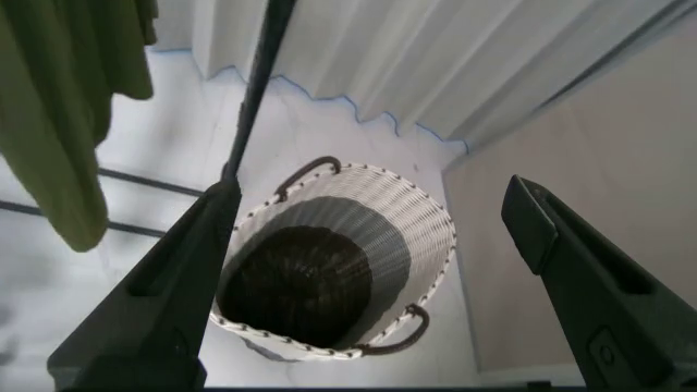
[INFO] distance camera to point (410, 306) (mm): 642
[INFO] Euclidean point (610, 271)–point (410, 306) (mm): 536
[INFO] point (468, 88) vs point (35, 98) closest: point (35, 98)
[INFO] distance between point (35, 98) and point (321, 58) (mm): 986
